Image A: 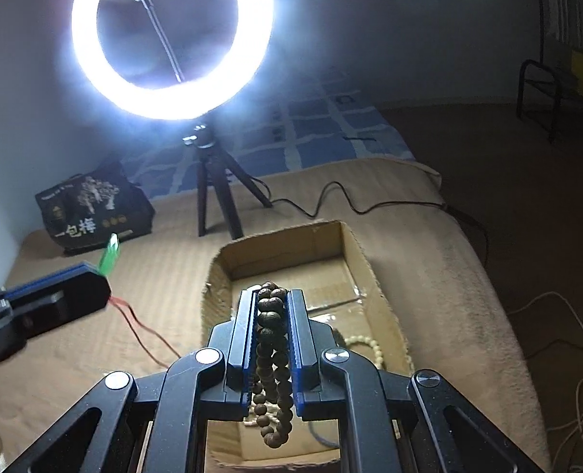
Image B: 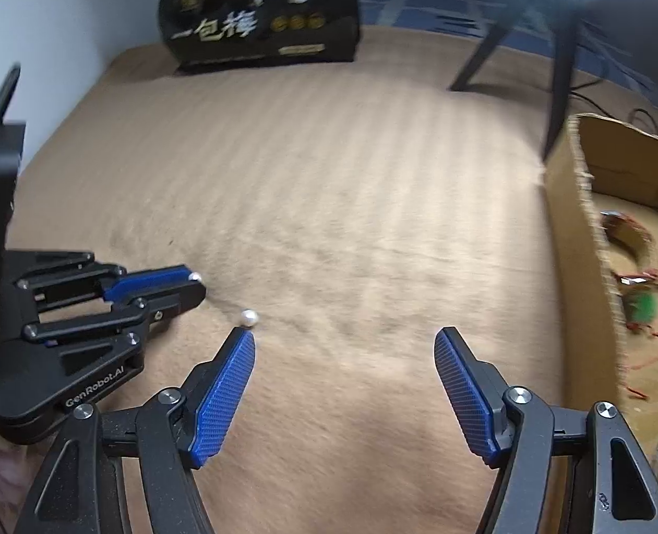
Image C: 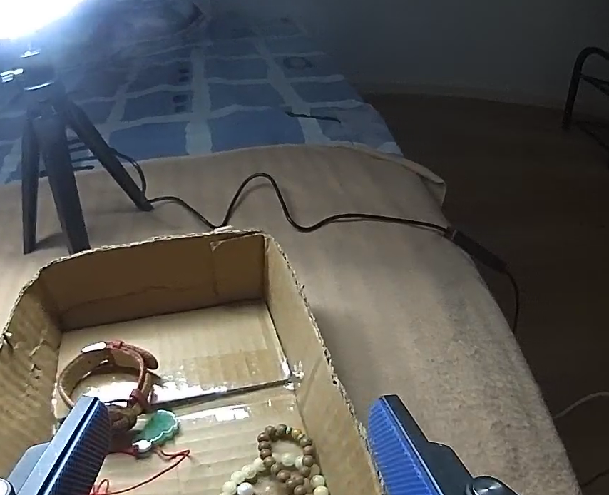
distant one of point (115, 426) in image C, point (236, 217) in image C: Point (236, 217) in image C
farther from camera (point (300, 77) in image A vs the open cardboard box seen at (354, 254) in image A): Point (300, 77) in image A
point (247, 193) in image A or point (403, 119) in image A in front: Point (247, 193) in image A
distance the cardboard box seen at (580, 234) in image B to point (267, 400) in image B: 6.9 inches
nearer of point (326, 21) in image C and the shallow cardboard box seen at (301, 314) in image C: The shallow cardboard box seen at (301, 314) in image C
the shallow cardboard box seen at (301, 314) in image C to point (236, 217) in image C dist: 7.2 inches
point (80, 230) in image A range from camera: 18.9 inches
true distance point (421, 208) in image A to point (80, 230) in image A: 24.7 inches
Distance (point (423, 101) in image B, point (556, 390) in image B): 9.7 inches
